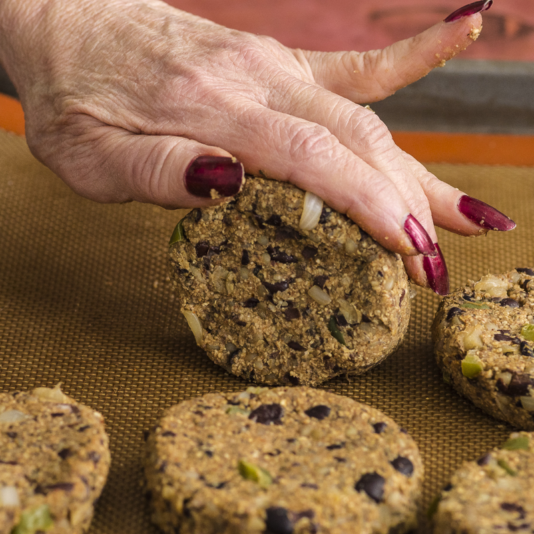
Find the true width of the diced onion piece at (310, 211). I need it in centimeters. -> 0.5cm
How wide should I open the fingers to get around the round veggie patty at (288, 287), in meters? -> 0.078m
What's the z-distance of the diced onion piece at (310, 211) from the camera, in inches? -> 11.9in
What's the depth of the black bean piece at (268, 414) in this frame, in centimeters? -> 28.8cm
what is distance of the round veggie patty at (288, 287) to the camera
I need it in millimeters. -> 319mm
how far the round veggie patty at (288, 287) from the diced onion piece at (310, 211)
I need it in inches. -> 1.1in
